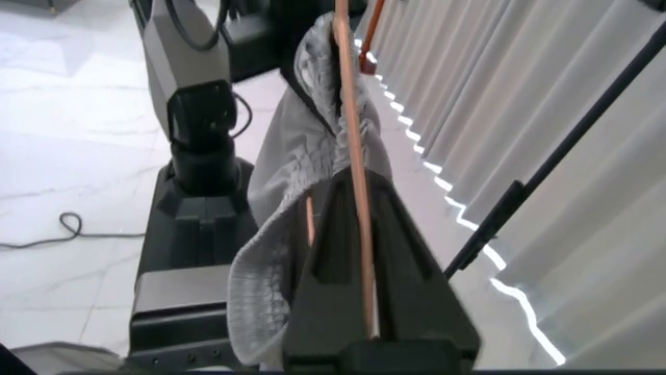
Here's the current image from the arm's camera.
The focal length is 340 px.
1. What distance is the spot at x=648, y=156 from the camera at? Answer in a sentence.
The depth of the spot at x=648, y=156 is 102.6 cm.
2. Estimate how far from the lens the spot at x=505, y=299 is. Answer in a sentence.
From the viewpoint of this photo, the spot at x=505, y=299 is 143.8 cm away.
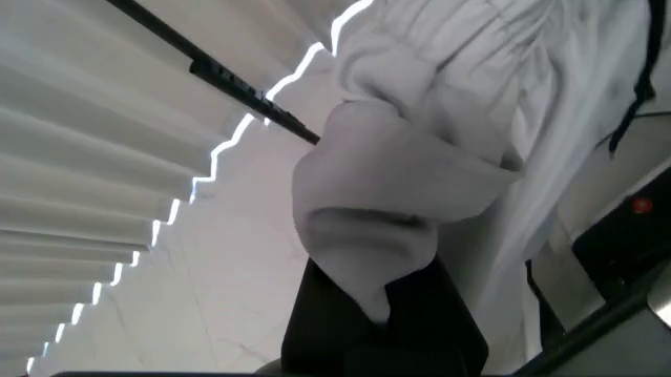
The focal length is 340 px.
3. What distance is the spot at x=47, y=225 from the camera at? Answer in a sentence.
The depth of the spot at x=47, y=225 is 132.2 cm.
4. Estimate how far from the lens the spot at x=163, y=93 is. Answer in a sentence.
From the viewpoint of this photo, the spot at x=163, y=93 is 120.6 cm away.
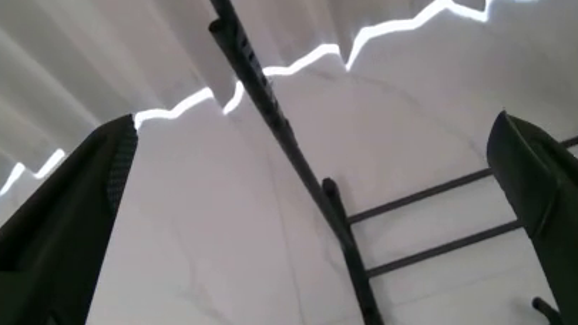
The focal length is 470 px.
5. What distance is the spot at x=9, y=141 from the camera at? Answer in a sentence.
The depth of the spot at x=9, y=141 is 143.0 cm.
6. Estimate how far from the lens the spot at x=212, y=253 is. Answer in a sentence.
From the viewpoint of this photo, the spot at x=212, y=253 is 122.6 cm away.
